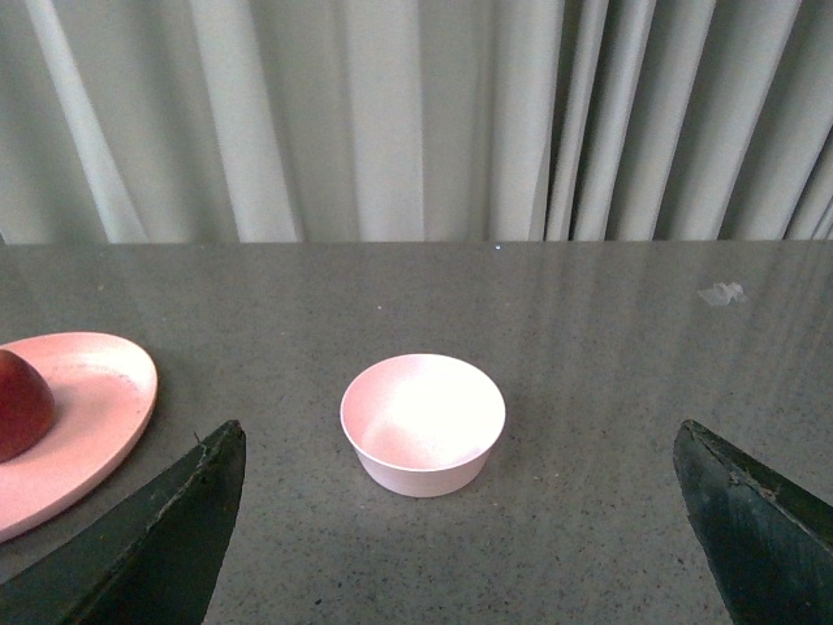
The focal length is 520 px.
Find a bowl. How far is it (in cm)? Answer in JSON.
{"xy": [423, 416], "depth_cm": 44.0}
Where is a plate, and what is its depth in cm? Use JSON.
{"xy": [99, 376], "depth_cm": 47.6}
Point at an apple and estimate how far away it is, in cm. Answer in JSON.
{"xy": [27, 402], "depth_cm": 39.5}
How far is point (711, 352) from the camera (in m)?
0.514
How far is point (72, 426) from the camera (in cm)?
42.4
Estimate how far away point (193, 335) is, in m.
0.541
